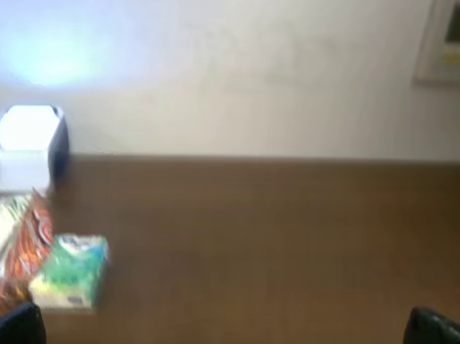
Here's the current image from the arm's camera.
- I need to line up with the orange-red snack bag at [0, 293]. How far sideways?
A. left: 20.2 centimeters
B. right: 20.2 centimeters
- A
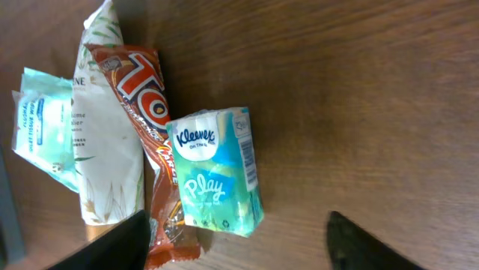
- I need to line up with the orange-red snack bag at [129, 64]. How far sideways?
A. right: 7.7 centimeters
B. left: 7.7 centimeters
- B
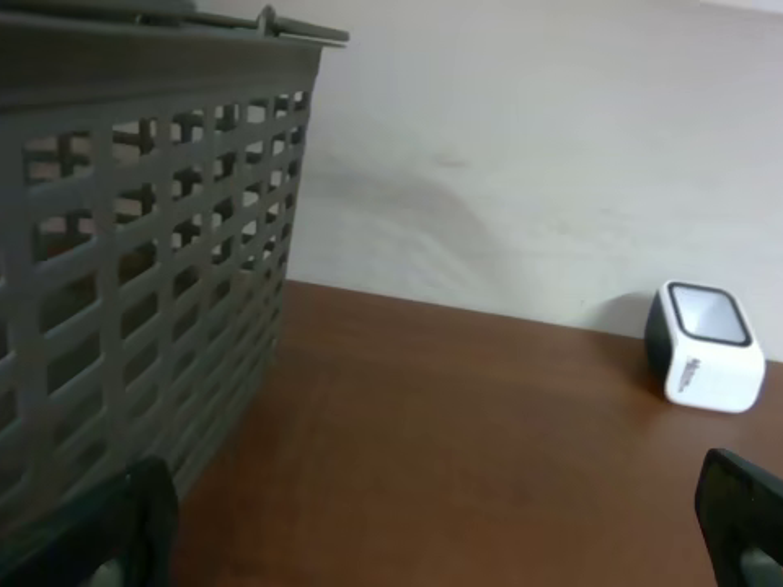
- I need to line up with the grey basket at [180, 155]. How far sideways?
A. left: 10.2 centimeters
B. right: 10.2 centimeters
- A
